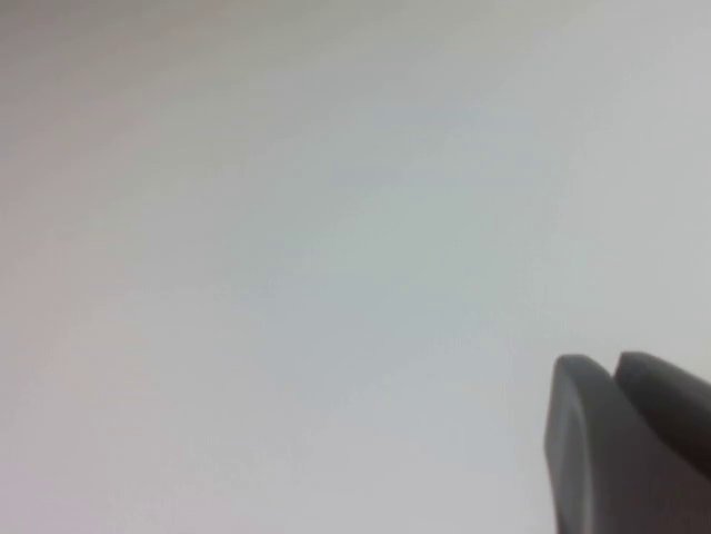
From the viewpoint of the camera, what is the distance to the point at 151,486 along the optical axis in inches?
14.91

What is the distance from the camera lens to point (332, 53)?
45.1cm

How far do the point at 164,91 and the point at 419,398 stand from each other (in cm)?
27.0

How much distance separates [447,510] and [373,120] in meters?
0.24

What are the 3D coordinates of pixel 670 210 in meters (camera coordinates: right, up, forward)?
(0.182, 0.036, 0.378)

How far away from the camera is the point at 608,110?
15.94 inches

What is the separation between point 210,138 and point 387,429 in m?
0.22

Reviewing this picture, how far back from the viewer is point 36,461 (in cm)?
39.3

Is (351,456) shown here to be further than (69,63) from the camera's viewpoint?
No

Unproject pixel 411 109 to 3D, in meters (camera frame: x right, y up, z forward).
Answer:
(0.042, 0.105, 0.426)

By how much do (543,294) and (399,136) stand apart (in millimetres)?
133

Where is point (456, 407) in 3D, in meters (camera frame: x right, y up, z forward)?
(0.060, -0.073, 0.364)

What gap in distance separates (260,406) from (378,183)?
152mm

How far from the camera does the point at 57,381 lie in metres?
0.41

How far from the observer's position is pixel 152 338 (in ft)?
1.33

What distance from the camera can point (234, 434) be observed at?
14.93 inches

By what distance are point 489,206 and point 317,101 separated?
134 mm

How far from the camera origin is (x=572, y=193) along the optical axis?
0.39 metres

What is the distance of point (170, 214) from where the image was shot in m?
0.43

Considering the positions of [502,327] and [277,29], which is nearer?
[502,327]
